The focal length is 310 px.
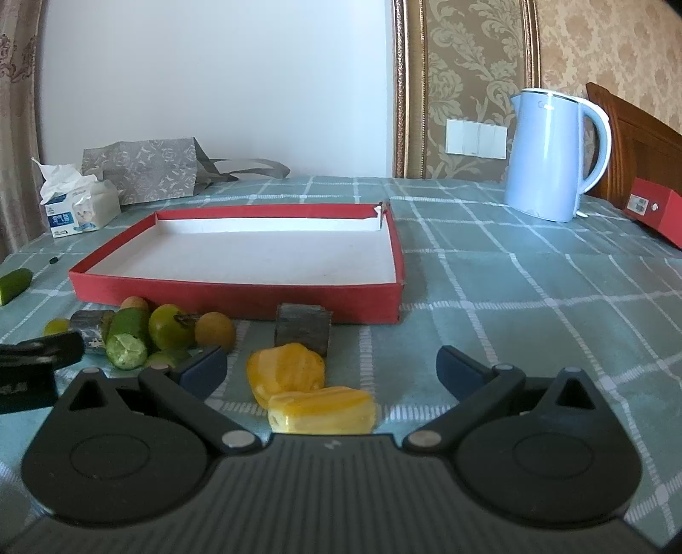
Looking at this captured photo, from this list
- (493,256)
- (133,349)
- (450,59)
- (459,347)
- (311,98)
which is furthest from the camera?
(311,98)

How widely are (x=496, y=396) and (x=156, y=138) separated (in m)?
1.020

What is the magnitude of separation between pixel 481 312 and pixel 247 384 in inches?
7.54

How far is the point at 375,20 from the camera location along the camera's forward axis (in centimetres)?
65.0

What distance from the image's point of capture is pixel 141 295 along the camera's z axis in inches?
9.50

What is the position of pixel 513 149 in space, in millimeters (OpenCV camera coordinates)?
(345, -229, 501)

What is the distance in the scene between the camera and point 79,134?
76.7 centimetres

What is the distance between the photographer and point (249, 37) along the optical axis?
67.4cm

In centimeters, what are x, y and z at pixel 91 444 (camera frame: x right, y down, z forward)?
(-4.8, 3.5, 4.3)

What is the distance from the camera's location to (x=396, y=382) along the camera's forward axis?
185 millimetres

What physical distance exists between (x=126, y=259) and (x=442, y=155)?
0.718m

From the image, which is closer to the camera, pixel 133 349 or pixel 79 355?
pixel 79 355

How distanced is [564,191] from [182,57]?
3.265 ft

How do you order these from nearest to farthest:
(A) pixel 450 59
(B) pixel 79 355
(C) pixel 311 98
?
1. (B) pixel 79 355
2. (A) pixel 450 59
3. (C) pixel 311 98

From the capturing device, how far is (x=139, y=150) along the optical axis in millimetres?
523

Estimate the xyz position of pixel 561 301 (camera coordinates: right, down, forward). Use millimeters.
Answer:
(225, 31, 251)

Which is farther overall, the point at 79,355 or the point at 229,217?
the point at 229,217

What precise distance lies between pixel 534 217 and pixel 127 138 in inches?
43.32

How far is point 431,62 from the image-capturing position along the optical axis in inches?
24.52

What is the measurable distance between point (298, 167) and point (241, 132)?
0.191m

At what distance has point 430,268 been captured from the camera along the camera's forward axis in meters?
0.314

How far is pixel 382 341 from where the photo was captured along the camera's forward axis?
220mm

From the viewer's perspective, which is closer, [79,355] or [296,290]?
[79,355]
